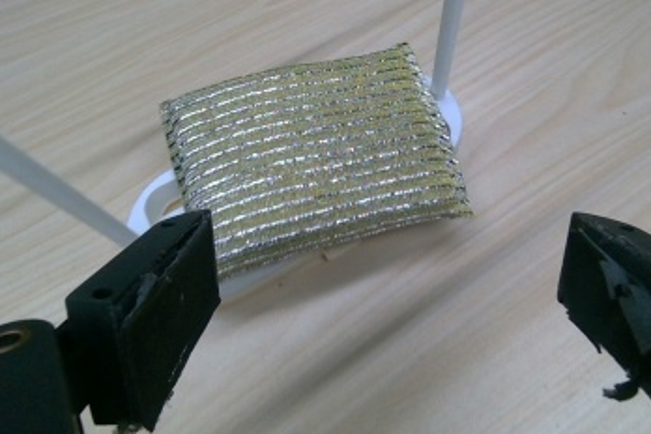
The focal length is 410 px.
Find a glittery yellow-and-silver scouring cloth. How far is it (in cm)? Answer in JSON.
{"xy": [311, 152], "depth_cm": 17.5}
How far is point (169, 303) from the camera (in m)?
0.074
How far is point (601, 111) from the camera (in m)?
0.225
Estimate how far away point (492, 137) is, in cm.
22.1
